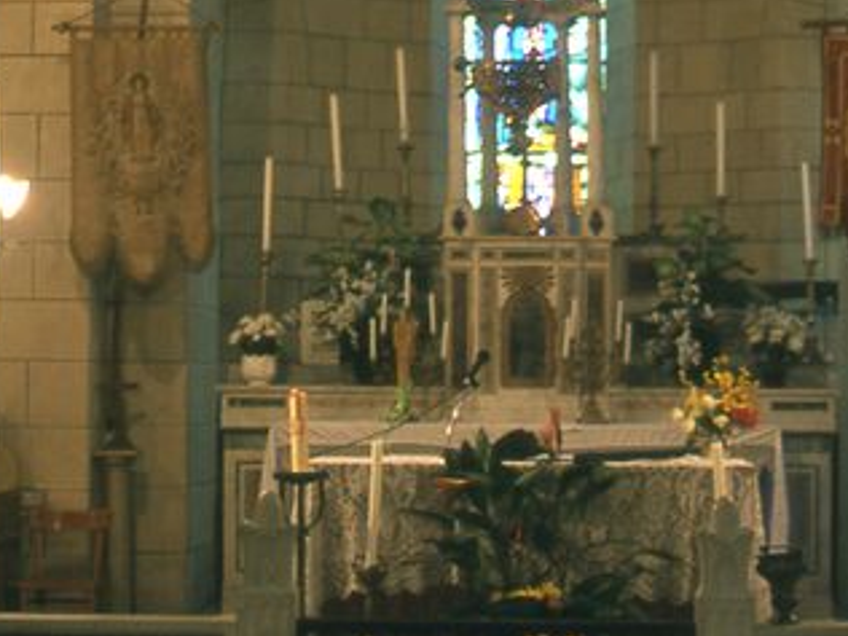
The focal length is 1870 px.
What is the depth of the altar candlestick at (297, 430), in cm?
723.4
